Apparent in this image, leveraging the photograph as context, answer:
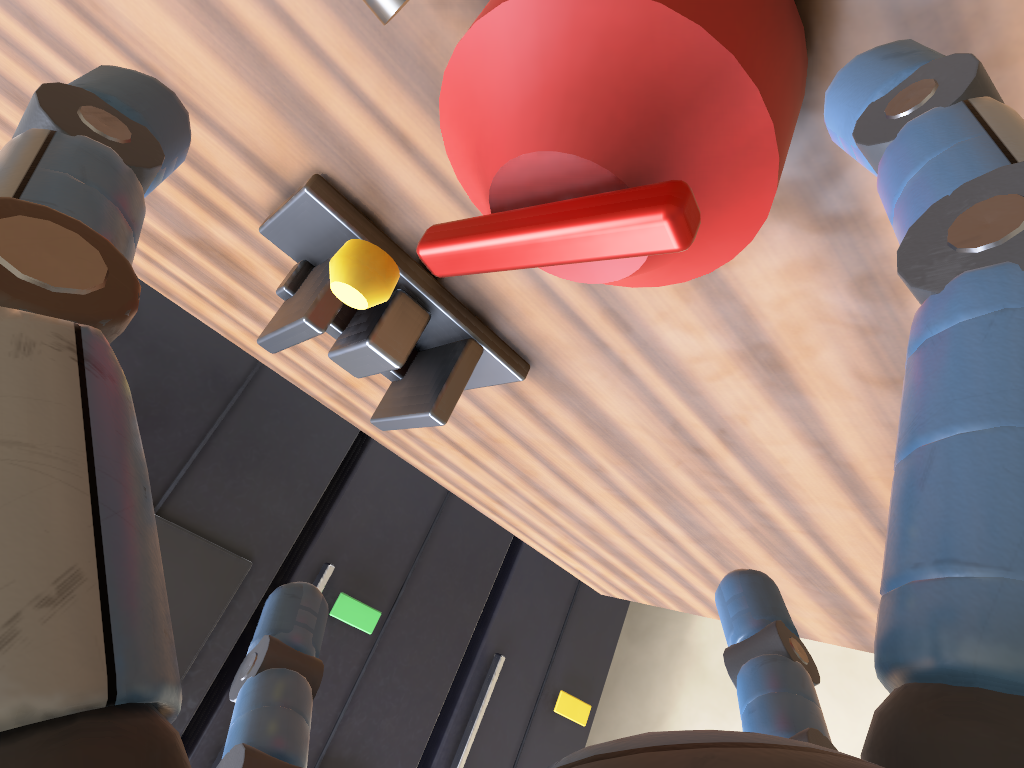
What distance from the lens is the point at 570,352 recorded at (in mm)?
380

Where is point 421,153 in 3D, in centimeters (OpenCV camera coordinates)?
(-4.3, -10.8, 28.4)

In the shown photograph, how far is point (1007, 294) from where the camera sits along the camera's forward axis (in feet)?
0.215

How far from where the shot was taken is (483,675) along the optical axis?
244.5 cm

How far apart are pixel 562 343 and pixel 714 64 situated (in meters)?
0.232

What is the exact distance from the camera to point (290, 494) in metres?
2.016

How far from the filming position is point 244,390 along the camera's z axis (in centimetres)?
195.5

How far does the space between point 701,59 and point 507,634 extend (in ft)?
8.692

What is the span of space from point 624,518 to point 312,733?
1888 millimetres

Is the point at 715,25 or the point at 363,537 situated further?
the point at 363,537

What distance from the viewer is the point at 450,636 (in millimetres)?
2365

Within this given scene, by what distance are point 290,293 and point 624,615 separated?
2990 millimetres

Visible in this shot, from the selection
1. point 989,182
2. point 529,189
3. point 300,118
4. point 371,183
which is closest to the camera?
point 989,182

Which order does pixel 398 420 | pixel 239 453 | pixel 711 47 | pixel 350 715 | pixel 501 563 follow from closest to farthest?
pixel 711 47, pixel 398 420, pixel 239 453, pixel 350 715, pixel 501 563

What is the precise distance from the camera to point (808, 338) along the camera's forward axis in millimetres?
285

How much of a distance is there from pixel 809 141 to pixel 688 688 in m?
3.728

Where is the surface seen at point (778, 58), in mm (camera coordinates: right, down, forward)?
(72, -87, 162)

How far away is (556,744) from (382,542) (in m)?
1.278

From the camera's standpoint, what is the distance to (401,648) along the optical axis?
2227 millimetres

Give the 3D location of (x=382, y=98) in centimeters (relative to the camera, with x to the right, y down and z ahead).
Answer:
(-5.7, -12.5, 26.5)

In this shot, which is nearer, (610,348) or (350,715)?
(610,348)

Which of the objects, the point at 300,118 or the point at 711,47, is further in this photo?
the point at 300,118

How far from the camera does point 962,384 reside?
6.3 centimetres
